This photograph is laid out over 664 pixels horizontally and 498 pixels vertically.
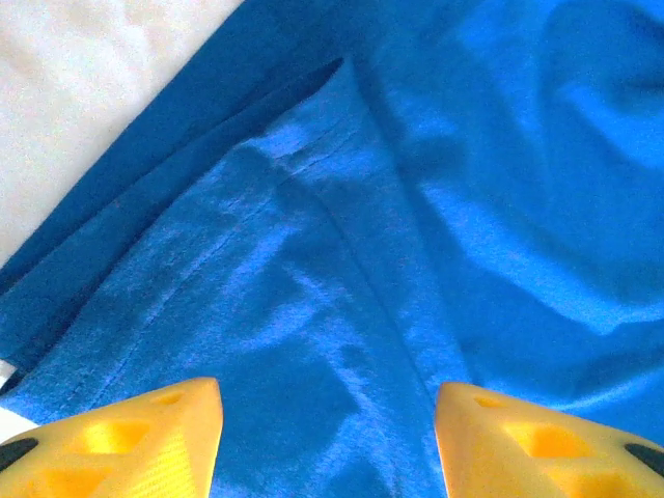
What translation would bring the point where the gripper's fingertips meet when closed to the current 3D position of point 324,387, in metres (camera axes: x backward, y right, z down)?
(-0.053, -0.001, 0.014)

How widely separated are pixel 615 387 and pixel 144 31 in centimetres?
29.1

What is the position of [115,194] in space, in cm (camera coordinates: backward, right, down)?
(-10.8, -5.6, -1.5)

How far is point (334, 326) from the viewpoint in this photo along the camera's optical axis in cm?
14.2

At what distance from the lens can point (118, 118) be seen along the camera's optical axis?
10.5cm

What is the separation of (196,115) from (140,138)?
0.02m

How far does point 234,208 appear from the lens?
12.0 centimetres

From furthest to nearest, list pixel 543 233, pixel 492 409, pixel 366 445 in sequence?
pixel 543 233 → pixel 366 445 → pixel 492 409

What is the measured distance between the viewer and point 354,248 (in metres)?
0.14

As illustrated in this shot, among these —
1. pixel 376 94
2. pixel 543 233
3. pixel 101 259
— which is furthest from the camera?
pixel 543 233

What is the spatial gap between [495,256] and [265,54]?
0.400 ft

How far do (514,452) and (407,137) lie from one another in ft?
0.35

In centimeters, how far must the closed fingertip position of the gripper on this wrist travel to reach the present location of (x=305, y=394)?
5.4

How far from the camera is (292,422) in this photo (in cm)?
14.6

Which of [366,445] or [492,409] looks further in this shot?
[366,445]

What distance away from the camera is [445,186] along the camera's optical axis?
0.502 ft

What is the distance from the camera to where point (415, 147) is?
14.4cm

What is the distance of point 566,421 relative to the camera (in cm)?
7.1

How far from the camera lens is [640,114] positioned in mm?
195

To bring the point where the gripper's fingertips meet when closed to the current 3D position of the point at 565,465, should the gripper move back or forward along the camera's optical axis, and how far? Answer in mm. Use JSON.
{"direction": "back", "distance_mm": 35}

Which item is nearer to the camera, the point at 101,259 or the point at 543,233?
the point at 101,259

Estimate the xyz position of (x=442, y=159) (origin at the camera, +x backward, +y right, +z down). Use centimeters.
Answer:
(-15.0, 4.3, -3.4)

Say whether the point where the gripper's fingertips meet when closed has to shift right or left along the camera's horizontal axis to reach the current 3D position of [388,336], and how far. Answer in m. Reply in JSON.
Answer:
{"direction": "right", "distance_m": 0.023}

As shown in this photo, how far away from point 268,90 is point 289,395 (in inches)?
3.95

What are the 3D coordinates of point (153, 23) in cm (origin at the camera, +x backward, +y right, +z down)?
(-10.4, -4.4, -5.9)

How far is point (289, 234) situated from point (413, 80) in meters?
0.07

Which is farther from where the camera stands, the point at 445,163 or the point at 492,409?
the point at 445,163
